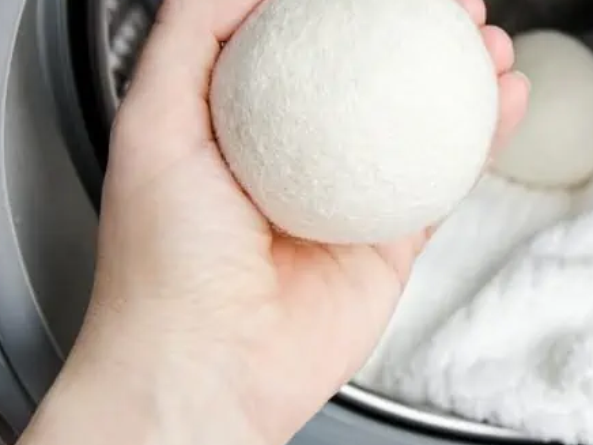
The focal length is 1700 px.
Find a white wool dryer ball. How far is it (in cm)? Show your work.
Position in the image: (357, 104)
Opposite edges: (231, 169), (479, 38)
Apparent size = sqrt((479 - 231)**2 + (169 - 38)**2) = 280 px
True size ~ 6.9 cm
Depth = focal length * true size / apparent size = 1700 * 6.9 / 280 = 41.9 cm
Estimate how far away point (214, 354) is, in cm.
43.0
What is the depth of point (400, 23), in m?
0.42
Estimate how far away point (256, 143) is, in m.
0.42
